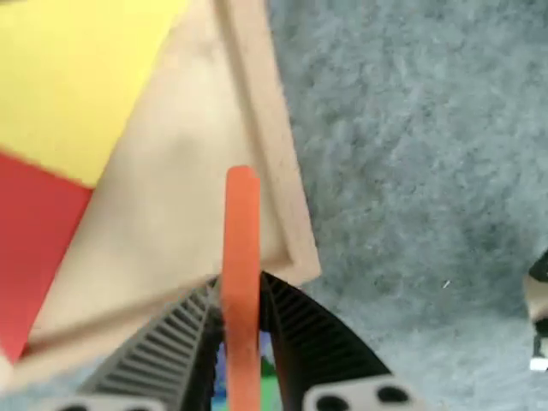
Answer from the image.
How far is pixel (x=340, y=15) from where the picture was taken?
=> 12.4 cm.
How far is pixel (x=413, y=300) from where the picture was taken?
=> 19.3 cm.
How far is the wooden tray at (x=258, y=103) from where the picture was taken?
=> 12.5 cm.
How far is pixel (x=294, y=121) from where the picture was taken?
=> 13.5 cm.
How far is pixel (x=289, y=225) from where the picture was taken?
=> 15.2 cm.
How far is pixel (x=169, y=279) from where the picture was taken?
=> 15.1 cm.
